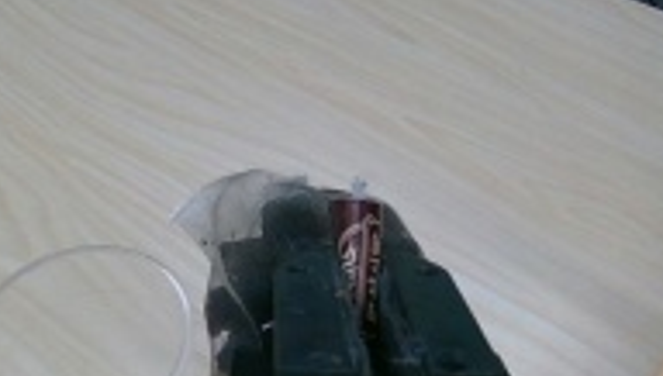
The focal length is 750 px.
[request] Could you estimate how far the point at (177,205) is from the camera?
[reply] 375 millimetres from the camera.
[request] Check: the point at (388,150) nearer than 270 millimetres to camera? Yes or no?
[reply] No
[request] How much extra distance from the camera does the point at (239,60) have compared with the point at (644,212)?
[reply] Depth difference is 84 millimetres.
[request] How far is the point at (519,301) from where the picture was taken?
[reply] Close to 332 millimetres.
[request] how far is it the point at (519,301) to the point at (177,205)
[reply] Close to 171 millimetres.
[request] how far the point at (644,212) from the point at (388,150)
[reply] 127 millimetres or so.
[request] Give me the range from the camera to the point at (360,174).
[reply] Looks like 386 millimetres.
